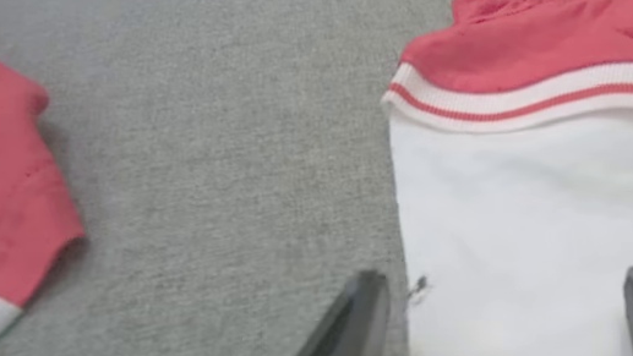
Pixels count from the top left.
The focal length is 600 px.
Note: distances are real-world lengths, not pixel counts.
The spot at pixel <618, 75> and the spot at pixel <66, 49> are 18.7 centimeters apart.
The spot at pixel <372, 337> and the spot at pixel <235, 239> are 6.3 centimeters apart.
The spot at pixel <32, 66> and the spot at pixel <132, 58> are 3.5 centimeters apart.
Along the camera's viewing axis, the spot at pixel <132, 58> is 22.6 centimeters out.
